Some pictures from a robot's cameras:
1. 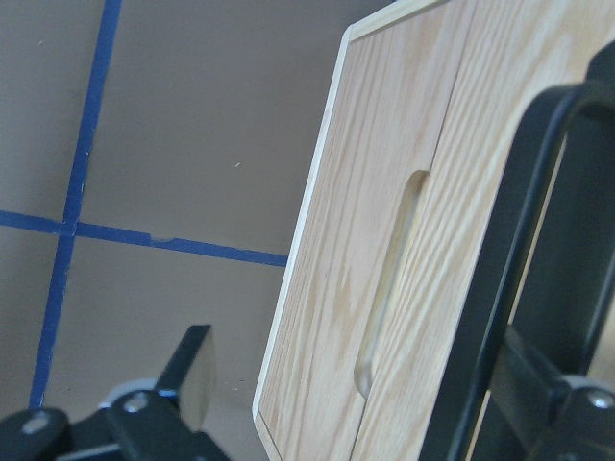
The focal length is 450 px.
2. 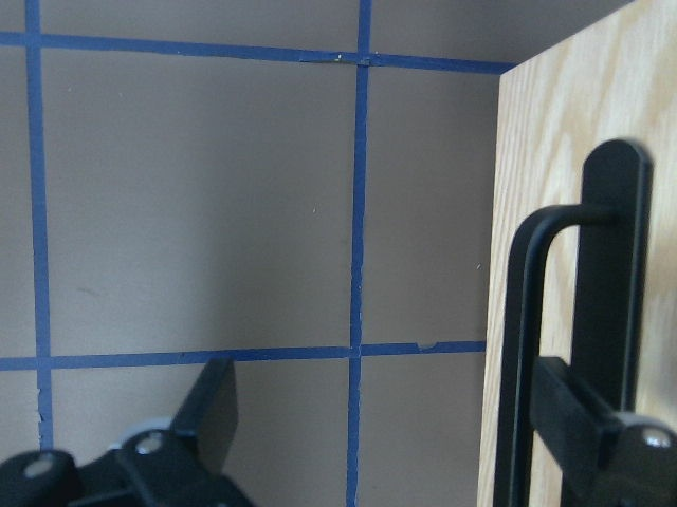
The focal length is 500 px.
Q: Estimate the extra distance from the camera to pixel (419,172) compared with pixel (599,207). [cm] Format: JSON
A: {"result_cm": 20.6}
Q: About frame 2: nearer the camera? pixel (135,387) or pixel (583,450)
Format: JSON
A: {"result": "pixel (583,450)"}
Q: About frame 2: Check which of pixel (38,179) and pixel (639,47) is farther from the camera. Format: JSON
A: {"result": "pixel (38,179)"}
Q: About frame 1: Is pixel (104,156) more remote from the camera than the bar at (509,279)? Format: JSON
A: {"result": true}
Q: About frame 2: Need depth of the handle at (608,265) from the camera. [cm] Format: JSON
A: {"result_cm": 20.6}
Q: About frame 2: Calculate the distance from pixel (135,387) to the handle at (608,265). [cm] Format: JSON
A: {"result_cm": 34.2}
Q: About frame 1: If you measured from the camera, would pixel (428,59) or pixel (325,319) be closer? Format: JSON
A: {"result": "pixel (428,59)"}
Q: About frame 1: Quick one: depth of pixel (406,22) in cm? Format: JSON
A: {"result_cm": 26.6}
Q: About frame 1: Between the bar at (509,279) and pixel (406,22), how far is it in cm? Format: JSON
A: {"result_cm": 19.6}
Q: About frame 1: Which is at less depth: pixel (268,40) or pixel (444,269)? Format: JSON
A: {"result": "pixel (444,269)"}
